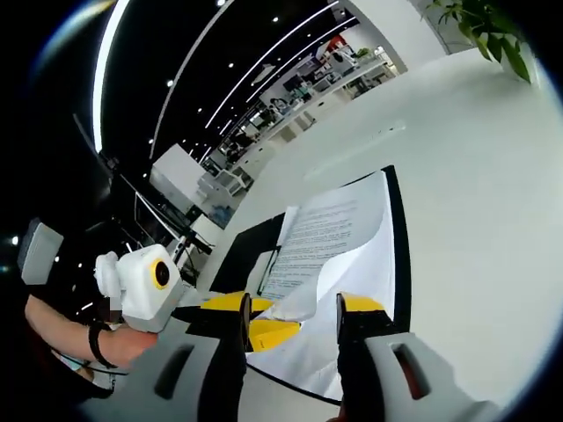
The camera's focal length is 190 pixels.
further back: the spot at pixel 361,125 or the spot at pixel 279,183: The spot at pixel 279,183
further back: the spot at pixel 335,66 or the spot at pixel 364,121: The spot at pixel 335,66
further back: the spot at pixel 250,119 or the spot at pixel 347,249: The spot at pixel 250,119
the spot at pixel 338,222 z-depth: 0.259m
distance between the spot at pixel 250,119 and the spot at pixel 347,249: 5.843m
